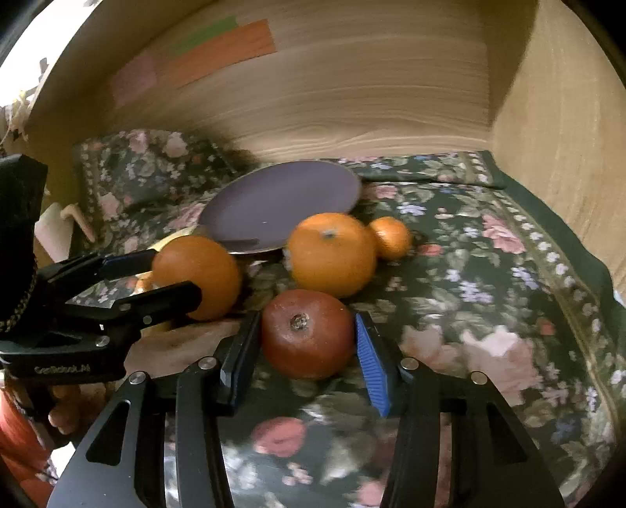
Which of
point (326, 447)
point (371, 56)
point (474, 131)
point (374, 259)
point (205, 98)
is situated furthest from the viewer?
point (205, 98)

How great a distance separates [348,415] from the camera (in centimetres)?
10.3

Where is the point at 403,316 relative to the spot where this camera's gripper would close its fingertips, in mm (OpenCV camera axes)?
(61, 0, 15)

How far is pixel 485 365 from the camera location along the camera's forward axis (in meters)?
0.10

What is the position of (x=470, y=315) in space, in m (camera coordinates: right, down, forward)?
(0.107, 0.037, 0.129)

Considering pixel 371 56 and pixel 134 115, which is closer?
pixel 371 56

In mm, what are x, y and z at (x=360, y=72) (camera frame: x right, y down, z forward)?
(75, -264, 260)

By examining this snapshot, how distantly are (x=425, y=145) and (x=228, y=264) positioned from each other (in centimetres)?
33.4

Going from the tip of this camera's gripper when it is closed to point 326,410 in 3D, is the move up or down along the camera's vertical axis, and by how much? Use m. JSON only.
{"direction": "down", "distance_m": 0.043}

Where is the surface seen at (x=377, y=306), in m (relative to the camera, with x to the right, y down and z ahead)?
(0.048, 0.032, 0.157)

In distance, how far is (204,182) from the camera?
14.38 inches

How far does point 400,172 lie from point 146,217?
406mm

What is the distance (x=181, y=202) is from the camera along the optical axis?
0.36 metres

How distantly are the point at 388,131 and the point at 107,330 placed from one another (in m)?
0.39

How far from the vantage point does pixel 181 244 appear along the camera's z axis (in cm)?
14.4

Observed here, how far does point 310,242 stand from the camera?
0.509ft

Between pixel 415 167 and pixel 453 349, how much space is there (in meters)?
0.26

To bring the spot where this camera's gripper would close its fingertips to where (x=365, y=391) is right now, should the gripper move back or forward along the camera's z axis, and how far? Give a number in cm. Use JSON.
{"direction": "back", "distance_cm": 1.9}

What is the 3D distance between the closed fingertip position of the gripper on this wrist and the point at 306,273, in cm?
3.6

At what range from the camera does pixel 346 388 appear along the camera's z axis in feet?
0.38

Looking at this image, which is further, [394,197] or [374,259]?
[394,197]

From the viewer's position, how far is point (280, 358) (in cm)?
9.4

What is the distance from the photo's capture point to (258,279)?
0.20 meters

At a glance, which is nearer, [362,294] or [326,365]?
[326,365]

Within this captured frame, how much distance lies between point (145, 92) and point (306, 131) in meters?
0.35

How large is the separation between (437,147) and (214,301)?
0.36 m

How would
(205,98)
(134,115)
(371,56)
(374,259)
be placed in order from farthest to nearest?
(134,115) → (205,98) → (371,56) → (374,259)
